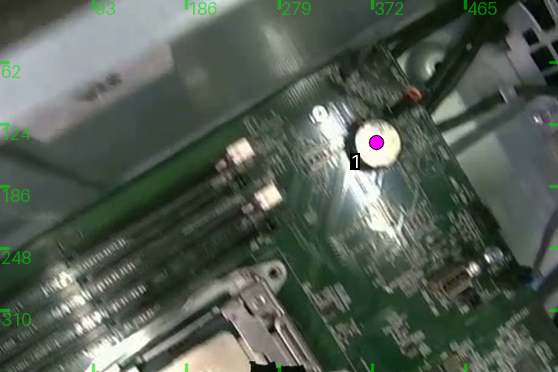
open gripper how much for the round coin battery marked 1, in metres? 0.023
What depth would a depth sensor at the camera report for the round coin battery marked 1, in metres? 0.204
